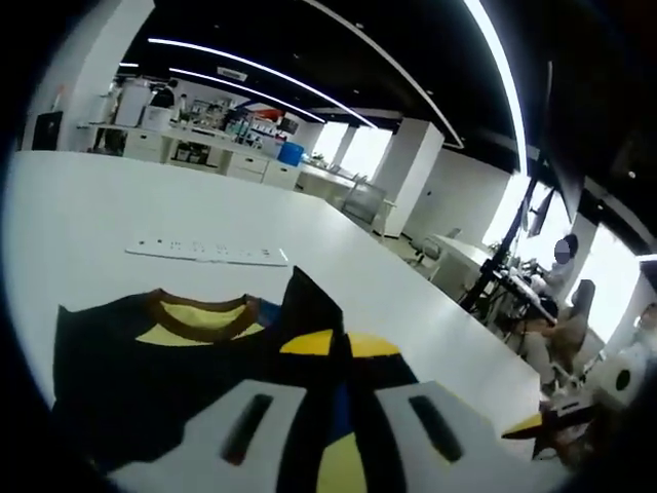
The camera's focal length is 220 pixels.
From the camera, how far is the surface at [322, 218]?
About 76 centimeters from the camera.
What distance is the surface at [176, 113] from the camera at?
325 centimeters or so.
How far into the scene is the surface at [385, 234], counting from the camera?
Its depth is about 416 centimeters.
Is distance camera to the surface at [346, 143] smaller than 440 centimeters? Return a boolean.
false
From this vantage point, how far off is the surface at [308, 126]?
Around 558 centimeters.
Now determine: the surface at [246, 73] or the surface at [267, 292], which is farther from the camera?
The surface at [246, 73] is the farther one.
What's the straight distance from the surface at [385, 234] over to the surface at [346, 143]?
306 centimeters
